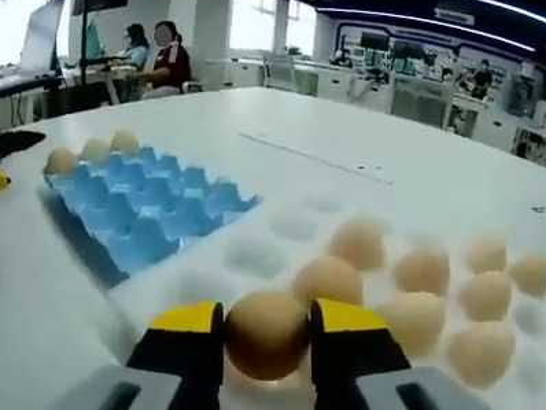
**Depth reading at pixel (x=66, y=181) in cm? Just the number.**
26.5

**Relative to the camera, is pixel (x=423, y=342) farther off than pixel (x=217, y=4)?**
No.

**Quick one: depth of pixel (x=150, y=228) in cm? Just the number.**
21.0

**Is pixel (x=301, y=14) nearer to the camera than pixel (x=170, y=375), or the other way round?**
pixel (x=170, y=375)

**how far away is pixel (x=146, y=82) from the camera in this shot
(in cm) Just the number.**
210.8

